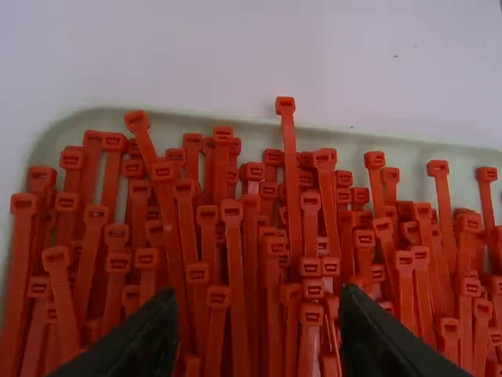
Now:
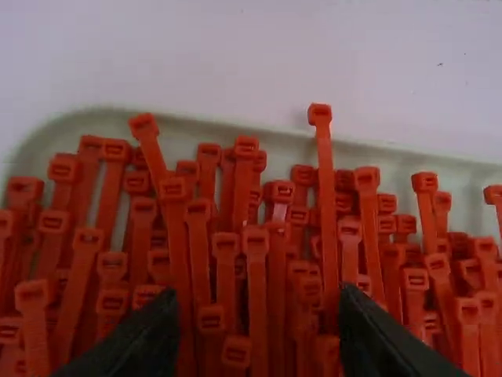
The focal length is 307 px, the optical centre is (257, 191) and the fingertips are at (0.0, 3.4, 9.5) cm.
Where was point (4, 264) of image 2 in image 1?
[31, 235]
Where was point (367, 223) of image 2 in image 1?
[325, 195]
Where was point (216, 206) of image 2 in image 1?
[200, 185]
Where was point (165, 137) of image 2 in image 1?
[155, 130]
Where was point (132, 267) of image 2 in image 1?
[133, 236]
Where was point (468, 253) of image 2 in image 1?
[411, 216]
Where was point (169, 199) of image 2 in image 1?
[160, 180]
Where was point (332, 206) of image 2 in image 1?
[295, 182]
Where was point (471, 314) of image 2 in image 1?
[407, 263]
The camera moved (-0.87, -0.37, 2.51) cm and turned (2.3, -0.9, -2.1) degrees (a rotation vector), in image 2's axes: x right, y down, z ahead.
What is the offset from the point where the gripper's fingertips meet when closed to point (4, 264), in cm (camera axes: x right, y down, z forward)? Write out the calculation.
Same point in image 1: (31, 235)
Lens distortion: small
With the camera's turn undone = (31, 235) rotated by (-2.3, 0.9, 2.1) degrees = (35, 239)
Shift in x = 35 - 4 = 31 px
Pixels from centre = 35 - 257 = -222 px
Depth = (focal length * move right - pixels from centre * move ahead) / shift = (307 * (-0.87) - (-222) * 2.51) / 31 = (-267.09 - (-557.22)) / 31 = 290.13 / 31 = 9.4 cm
Right of the camera = (x - centre x) * depth / focal length = (4 - 257) * 9.4 / 307 = -7.7 cm
Down from the camera = (y - centre y) * depth / focal length = (264 - 191) * 9.4 / 307 = 2.2 cm
From the fingertips = (right, down, depth) - fingertips = (-7.7, 2.2, 9.4) - (0.0, 3.4, 9.5) = (-7.7, -1.2, -0.1) cm
Would the fingertips close on that exact spot? no
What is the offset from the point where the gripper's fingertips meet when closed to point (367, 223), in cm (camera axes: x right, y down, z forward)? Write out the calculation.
Same point in image 1: (325, 195)
Lens distortion: small
With the camera's turn undone = (325, 195) rotated by (-2.3, 0.9, 2.1) degrees = (330, 210)
Shift in x = 330 - 367 = -37 px
Pixels from centre = 330 - 257 = 73 px
Depth = (focal length * move right - pixels from centre * move ahead) / shift = (307 * (-0.87) - 73 * 2.51) / (-37) = (-267.09 - 183.23) / (-37) = -450.32 / (-37) = 12.2 cm
Right of the camera = (x - centre x) * depth / focal length = (367 - 257) * 12.2 / 307 = 4.4 cm
Down from the camera = (y - centre y) * depth / focal length = (223 - 191) * 12.2 / 307 = 1.3 cm
From the fingertips = (right, down, depth) - fingertips = (4.4, 1.3, 12.2) - (0.0, 3.4, 9.5) = (4.4, -2.1, 2.7) cm
Would the fingertips close on that exact spot? no
